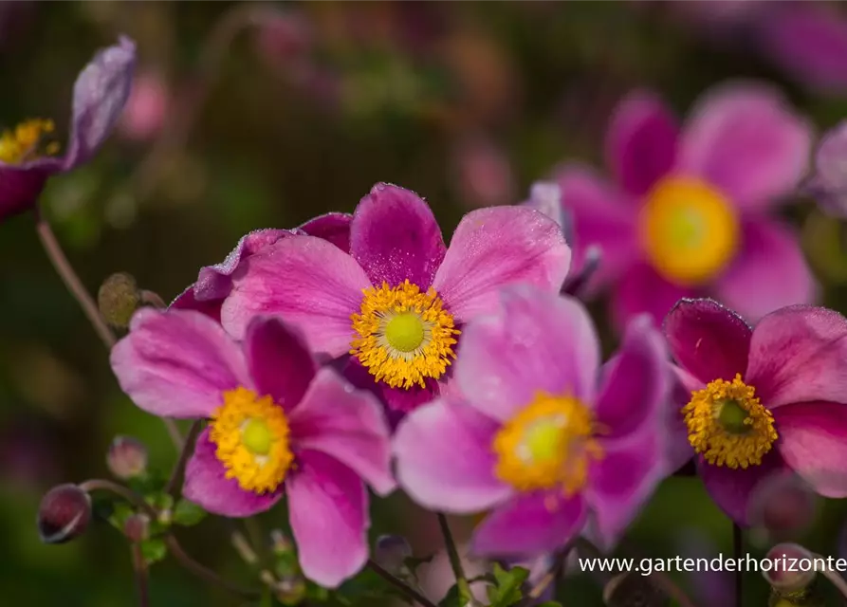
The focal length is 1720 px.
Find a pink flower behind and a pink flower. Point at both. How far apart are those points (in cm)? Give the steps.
Pink flower behind: at (265, 430), depth ≈ 29.5 cm
Pink flower: at (397, 286), depth ≈ 31.7 cm
Difference across the image ≈ 3.4 cm
Depth difference = 31.7 - 29.5 = 2.2 cm
Distance = √(difference across the image² + depth difference²) = √(3.4² + 2.2²) = 4.0 cm
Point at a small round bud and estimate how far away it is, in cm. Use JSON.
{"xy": [64, 514], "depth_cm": 30.6}
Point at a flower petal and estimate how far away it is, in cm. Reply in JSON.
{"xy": [299, 291], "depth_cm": 30.9}
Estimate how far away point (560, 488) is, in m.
0.281
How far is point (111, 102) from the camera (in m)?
0.341
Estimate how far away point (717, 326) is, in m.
0.301
